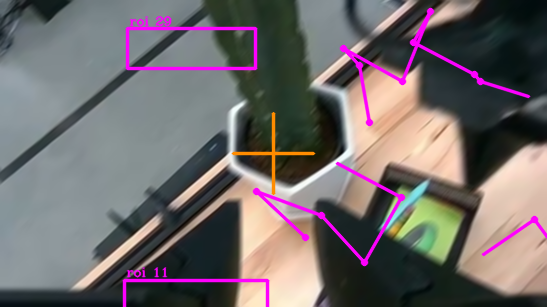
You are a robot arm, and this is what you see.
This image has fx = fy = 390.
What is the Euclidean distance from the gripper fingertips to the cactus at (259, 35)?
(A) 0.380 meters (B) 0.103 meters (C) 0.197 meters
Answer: C
